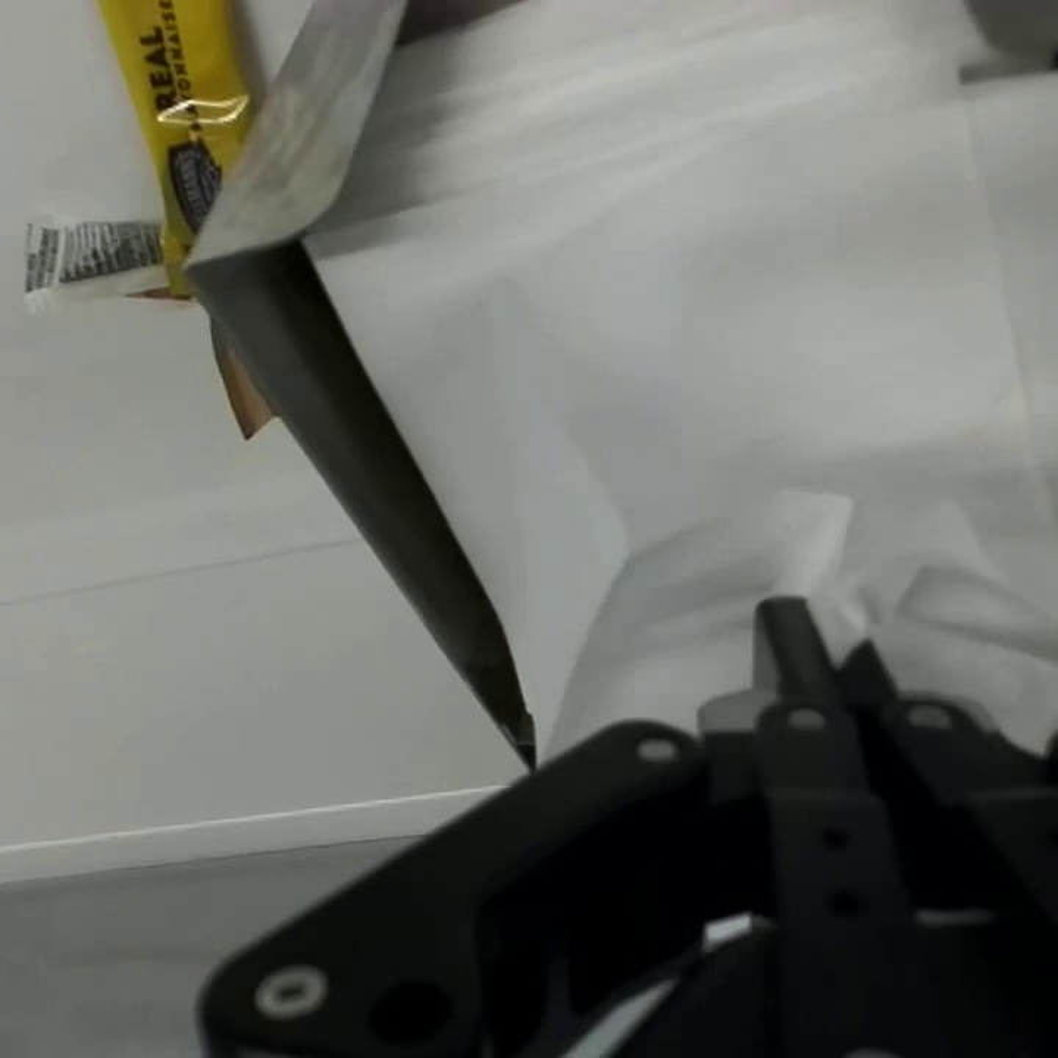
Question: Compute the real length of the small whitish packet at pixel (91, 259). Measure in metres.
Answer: 0.033 m

